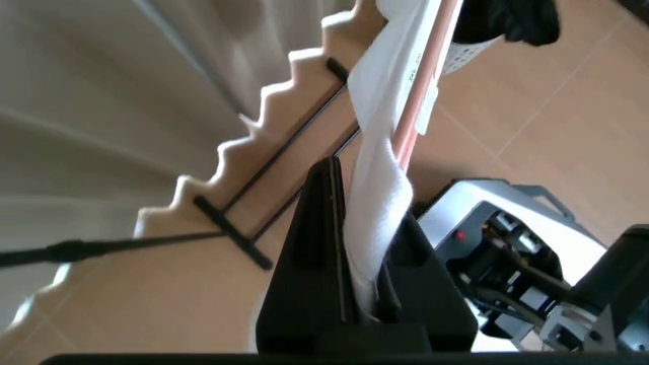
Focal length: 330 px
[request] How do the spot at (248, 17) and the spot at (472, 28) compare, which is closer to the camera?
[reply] It looks like the spot at (248, 17) is nearer.
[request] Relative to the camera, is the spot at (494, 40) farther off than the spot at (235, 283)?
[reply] no
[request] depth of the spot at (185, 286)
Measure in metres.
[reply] 1.30 m.
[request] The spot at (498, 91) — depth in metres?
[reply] The spot at (498, 91) sits about 1.31 m away.
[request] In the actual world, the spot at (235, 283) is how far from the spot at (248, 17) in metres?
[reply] 0.94 m or so.
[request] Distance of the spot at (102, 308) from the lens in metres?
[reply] About 1.31 m.
